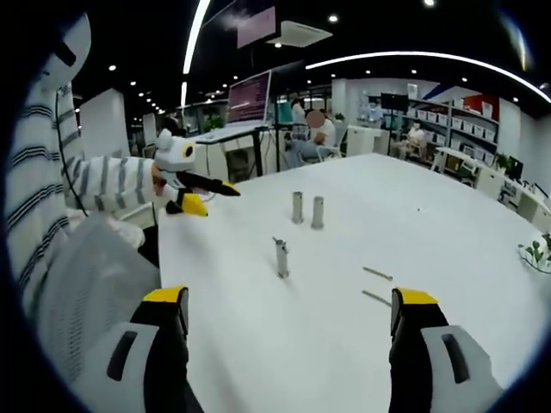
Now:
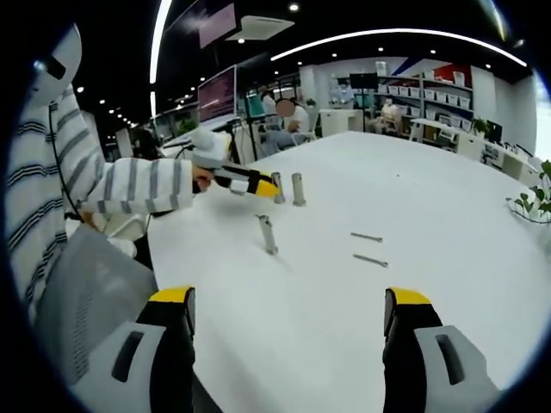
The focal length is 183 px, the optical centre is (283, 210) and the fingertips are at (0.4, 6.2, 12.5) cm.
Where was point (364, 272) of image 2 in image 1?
[370, 310]
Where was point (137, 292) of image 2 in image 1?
[139, 289]
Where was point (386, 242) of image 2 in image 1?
[395, 279]
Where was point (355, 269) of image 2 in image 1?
[362, 306]
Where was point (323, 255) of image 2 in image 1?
[333, 286]
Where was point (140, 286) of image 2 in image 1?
[144, 282]
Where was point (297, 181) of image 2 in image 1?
[318, 205]
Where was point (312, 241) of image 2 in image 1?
[325, 269]
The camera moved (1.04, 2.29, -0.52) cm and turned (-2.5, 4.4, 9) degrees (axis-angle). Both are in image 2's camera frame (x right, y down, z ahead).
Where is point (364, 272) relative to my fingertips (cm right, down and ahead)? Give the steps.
Match in image 1: (370, 310)
Lens distortion: too large to triangulate
Depth by eye ≈ 21.3 cm
Right of the camera ≈ 10.6 cm
Down from the camera ≈ 8.1 cm
Offset = (right, down, depth) - fingertips = (10.6, 8.1, 21.3) - (0.4, 6.2, 12.5) = (10.2, 1.9, 8.8) cm
Between the fingers? no
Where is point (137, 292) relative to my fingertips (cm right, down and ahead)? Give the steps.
Match in image 1: (139, 289)
Lens distortion: too large to triangulate
Depth by eye ≈ 19.2 cm
Right of the camera ≈ -22.6 cm
Down from the camera ≈ 12.8 cm
Offset = (right, down, depth) - fingertips = (-22.6, 12.8, 19.2) - (0.4, 6.2, 12.5) = (-23.0, 6.6, 6.7) cm
Between the fingers? no
